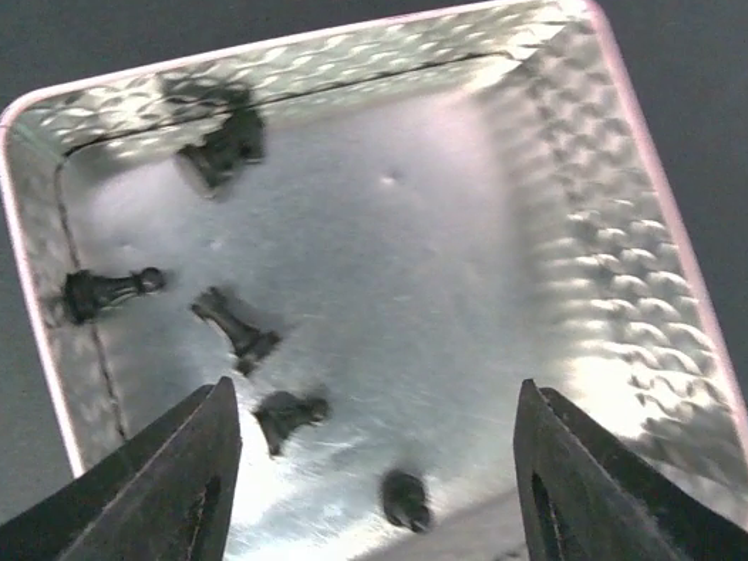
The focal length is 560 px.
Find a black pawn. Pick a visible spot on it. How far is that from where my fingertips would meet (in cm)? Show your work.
Where the fingertips would meet: at (379, 416), depth ≈ 9.6 cm
Black pawn: at (404, 493), depth ≈ 17.7 cm
Ahead = object depth − fingertip depth = 17.7 − 9.6 = 8.1 cm
Right of the fingertips ≈ 0.8 cm
Down from the fingertips ≈ 5.3 cm
Straight-line distance = √(ahead² + right² + down²) = √(8.1² + 0.8² + 5.3²) = 9.7 cm
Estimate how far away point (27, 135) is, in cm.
14.2
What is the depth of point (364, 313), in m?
0.189
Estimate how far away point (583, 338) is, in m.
0.204
